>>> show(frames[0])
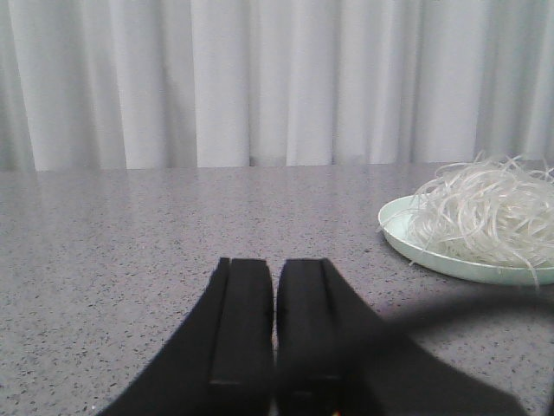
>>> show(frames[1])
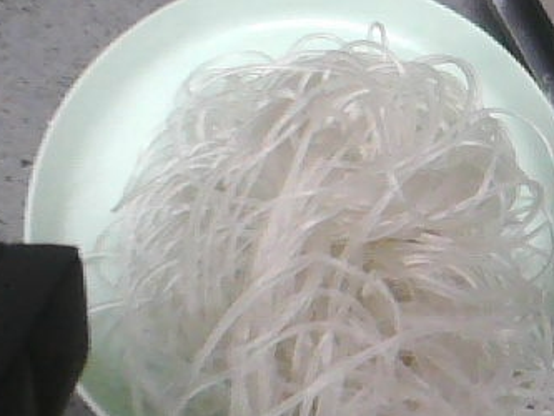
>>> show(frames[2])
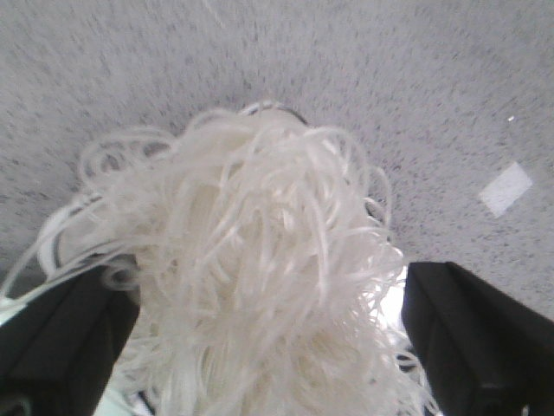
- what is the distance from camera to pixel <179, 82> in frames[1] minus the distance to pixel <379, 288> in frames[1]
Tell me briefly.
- About 8.5 cm.
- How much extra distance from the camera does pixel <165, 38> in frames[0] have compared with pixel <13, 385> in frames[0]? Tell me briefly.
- Around 45.3 cm, I think.
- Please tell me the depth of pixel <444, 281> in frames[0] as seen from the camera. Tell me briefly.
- The camera is 33.6 cm from pixel <444, 281> in frames[0].
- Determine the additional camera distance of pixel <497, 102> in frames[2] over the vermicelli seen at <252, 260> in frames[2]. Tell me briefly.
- About 19.3 cm.
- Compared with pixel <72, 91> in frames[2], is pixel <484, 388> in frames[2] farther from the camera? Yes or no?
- no
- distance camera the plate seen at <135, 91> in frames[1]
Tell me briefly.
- Estimated at 29.4 cm.
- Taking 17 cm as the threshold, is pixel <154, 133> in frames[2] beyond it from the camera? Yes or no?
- yes
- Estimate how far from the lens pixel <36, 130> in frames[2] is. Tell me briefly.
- It's about 23.4 cm away.
